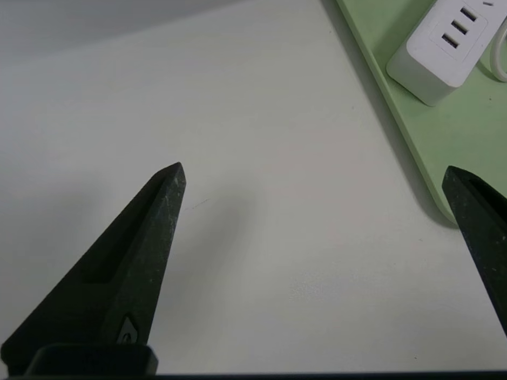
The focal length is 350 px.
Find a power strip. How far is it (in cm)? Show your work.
Pixel: (433, 60)
Edge pixels: (427, 12), (482, 54)
Apparent size = √((482 − 427)² + (54 − 12)²) = 69 px
True size ≈ 4.8 cm
Distance from the camera = focal length × true size ÷ apparent size = 350 × 4.8 ÷ 69 = 24.3 cm
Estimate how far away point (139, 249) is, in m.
0.083
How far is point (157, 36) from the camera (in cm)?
24.1
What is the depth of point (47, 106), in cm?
22.0
